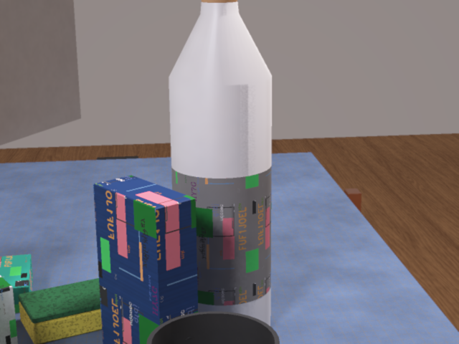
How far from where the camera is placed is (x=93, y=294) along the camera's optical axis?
722 mm

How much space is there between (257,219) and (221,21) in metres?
0.169

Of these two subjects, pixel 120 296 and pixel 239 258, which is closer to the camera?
pixel 120 296

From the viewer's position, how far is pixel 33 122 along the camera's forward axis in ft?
17.916

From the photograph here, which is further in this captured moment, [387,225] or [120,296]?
[387,225]

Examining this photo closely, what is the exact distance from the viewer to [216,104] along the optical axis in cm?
62.1

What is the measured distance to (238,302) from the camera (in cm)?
67.2

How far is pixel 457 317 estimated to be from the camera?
106.11 inches

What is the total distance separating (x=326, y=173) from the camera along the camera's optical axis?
120.8 cm

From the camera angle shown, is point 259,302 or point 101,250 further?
point 259,302

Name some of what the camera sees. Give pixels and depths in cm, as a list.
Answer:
- sponge [62,311]: 69.0 cm

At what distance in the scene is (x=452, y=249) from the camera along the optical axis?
3304mm

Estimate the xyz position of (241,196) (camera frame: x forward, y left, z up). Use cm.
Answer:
(64.6, -1.0, -2.0)

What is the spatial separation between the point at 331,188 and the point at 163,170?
0.902 ft

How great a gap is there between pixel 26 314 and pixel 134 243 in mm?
181

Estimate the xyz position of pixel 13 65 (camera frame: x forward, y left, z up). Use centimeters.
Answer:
(521.0, 145.2, 71.8)

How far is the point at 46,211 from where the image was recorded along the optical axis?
1043 mm

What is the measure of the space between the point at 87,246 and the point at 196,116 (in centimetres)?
34.7
